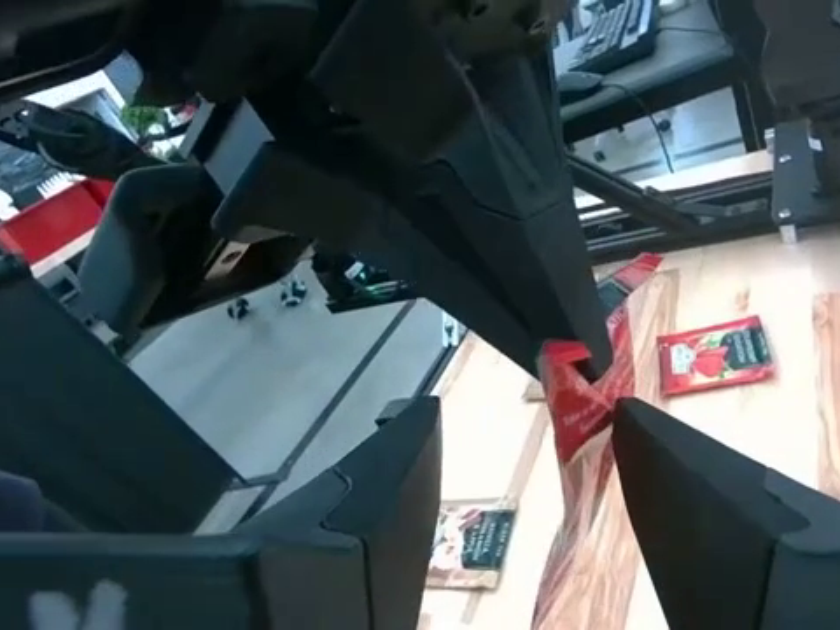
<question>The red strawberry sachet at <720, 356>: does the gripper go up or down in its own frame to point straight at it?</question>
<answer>Down.</answer>
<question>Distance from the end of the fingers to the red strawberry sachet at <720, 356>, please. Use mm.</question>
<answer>About 338mm.</answer>
